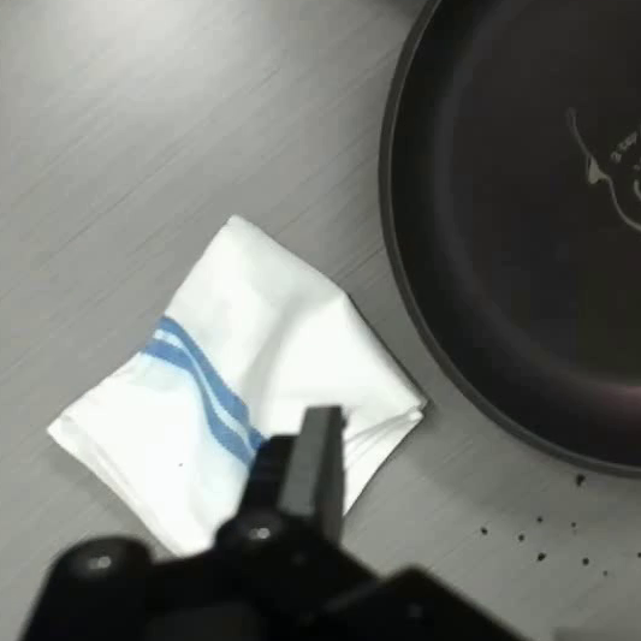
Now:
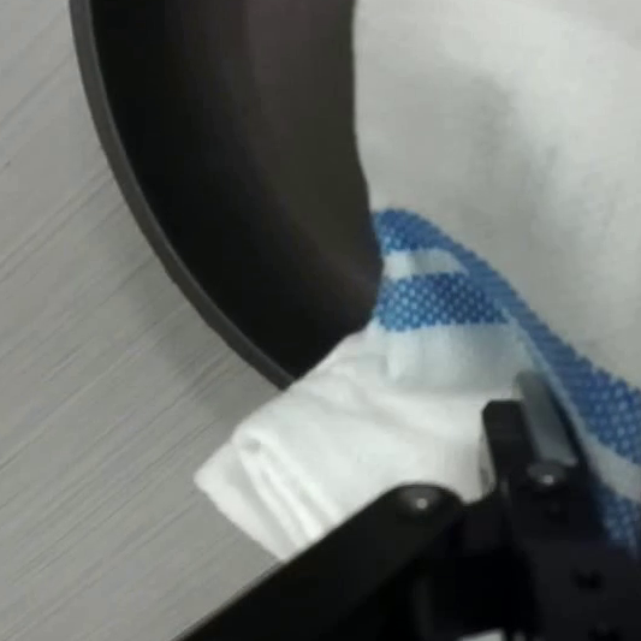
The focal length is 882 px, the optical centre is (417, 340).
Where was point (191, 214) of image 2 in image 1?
[438, 304]
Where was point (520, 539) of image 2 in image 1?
on the gripper
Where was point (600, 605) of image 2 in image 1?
on the gripper
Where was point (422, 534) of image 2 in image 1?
on the gripper
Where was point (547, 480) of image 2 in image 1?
on the gripper
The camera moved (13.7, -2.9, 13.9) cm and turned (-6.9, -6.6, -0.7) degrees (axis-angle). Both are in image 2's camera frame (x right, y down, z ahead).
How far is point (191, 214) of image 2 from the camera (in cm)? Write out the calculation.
Match in image 1: (438, 304)
Lens distortion: small
With the camera's turn undone = (438, 304) rotated by (6.9, 6.6, 0.7) degrees = (543, 196)
Disparity in x = 543 − 191 = 352 px
Pixels from centre = 543 − 417 = 126 px
Depth = (focal length × move right − pixels from centre × move ahead) / disparity = (882 × 13.7 − 126 × 13.9) / 352 = (12083.4 − 1751.4) / 352 = 10332 / 352 = 29.4 cm
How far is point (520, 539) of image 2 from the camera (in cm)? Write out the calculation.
Match in image 1: it moves with the camera, so can't triangulate
Estimated depth ≈ 10.9 cm
